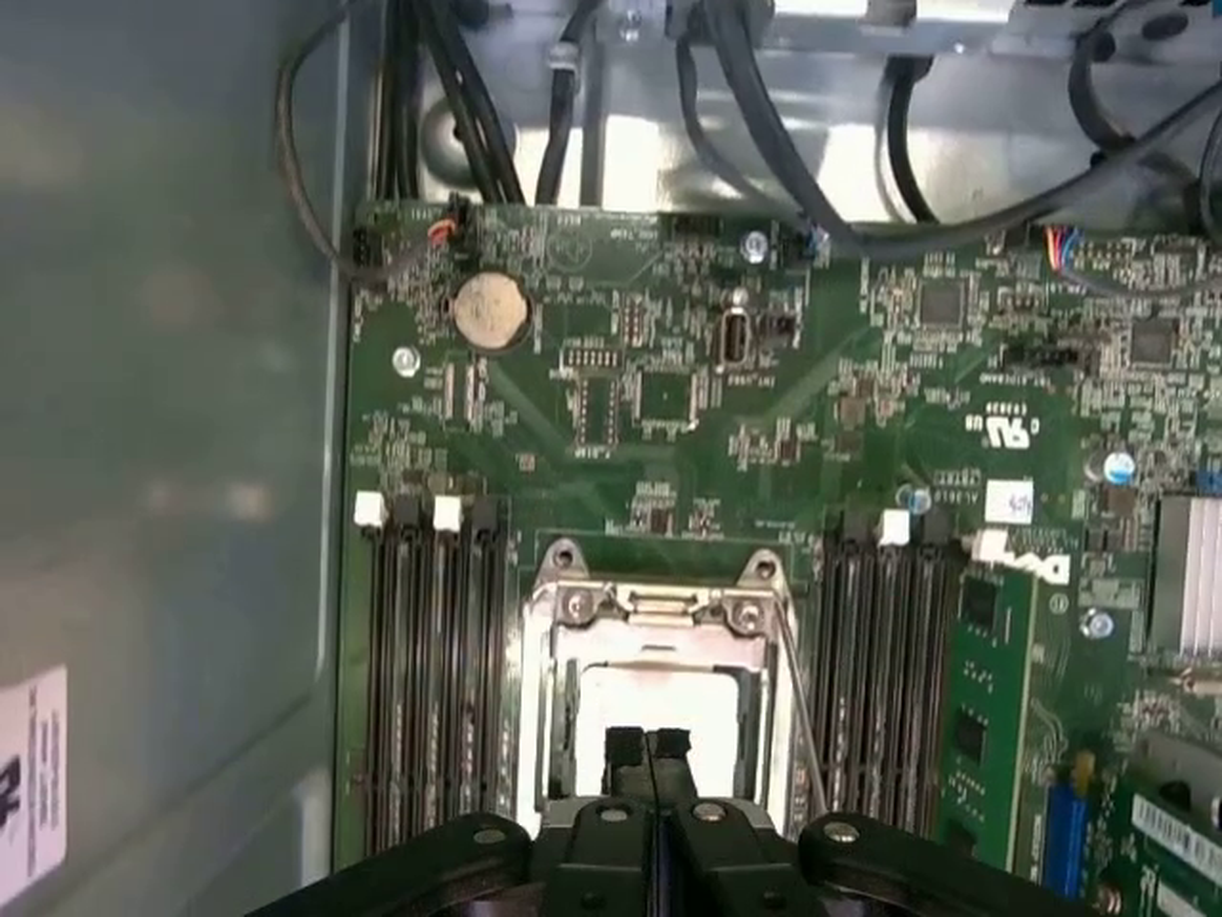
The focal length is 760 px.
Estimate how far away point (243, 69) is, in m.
0.15
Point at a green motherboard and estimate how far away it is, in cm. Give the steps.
Pixel: (961, 440)
Opposite edges: (342, 538), (1158, 574)
Size in pixels = √((1158 - 342)² + (574 - 538)²) = 817 px
Physical size ≈ 22.7 cm
Depth = focal length · physical size / size in pixels = 760 · 22.7 / 817 = 21.1 cm
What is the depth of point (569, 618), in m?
0.21
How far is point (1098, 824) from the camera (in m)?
0.19
